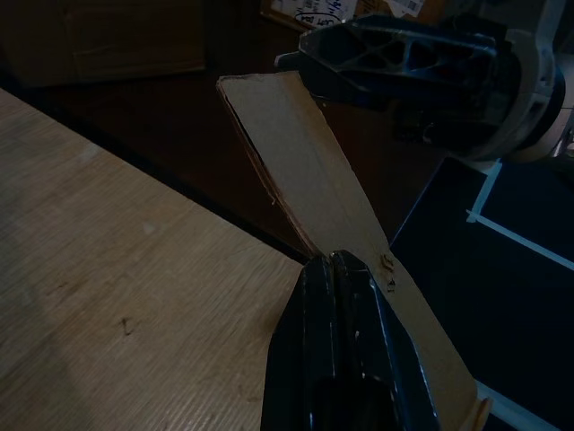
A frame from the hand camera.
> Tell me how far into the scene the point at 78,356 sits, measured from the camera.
It's about 20.8 centimeters away.
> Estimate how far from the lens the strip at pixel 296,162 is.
About 12.7 centimeters.
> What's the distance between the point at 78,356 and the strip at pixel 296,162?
About 17.9 centimeters.
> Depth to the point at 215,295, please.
That's 24.2 centimeters.
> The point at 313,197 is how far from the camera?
12.6 centimeters.
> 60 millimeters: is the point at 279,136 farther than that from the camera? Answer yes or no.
yes
